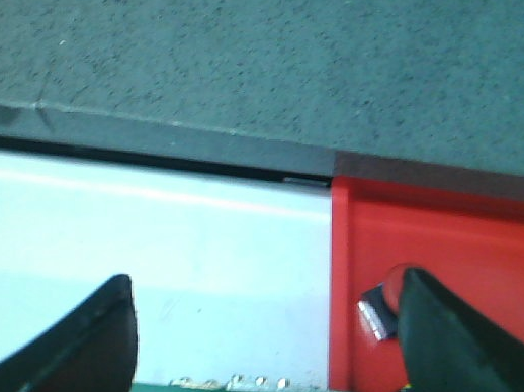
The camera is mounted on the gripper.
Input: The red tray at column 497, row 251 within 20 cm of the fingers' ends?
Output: No.
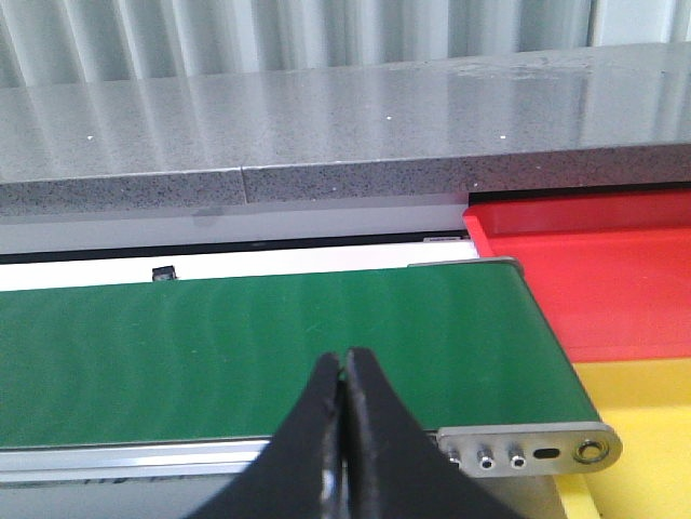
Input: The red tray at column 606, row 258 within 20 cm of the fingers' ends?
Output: No.
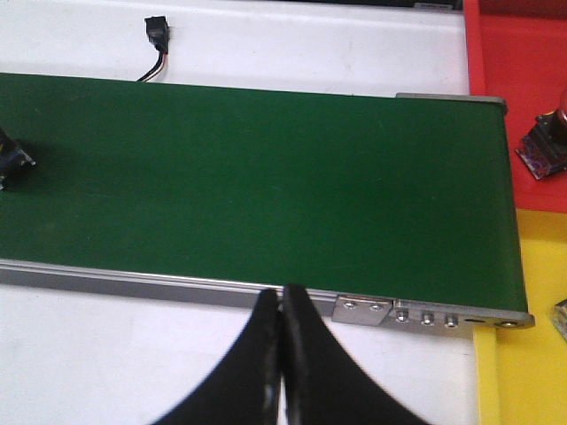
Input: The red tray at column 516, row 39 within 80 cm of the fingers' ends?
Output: Yes.
